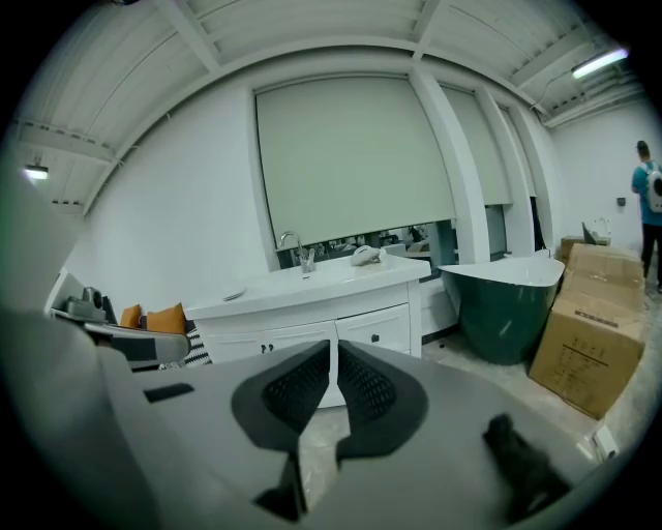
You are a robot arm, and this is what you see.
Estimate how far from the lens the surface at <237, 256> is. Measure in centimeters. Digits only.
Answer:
100.1
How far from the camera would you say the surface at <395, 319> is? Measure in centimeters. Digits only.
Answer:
56.6
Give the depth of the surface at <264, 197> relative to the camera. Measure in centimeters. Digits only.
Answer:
113.7
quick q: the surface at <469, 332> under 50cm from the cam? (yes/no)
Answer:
no
